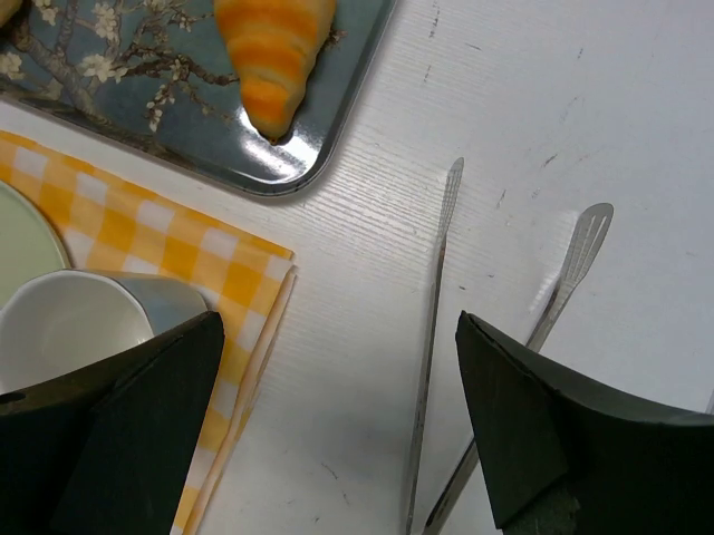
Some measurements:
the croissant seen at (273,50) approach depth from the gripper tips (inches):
8
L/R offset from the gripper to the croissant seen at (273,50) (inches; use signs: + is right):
-2
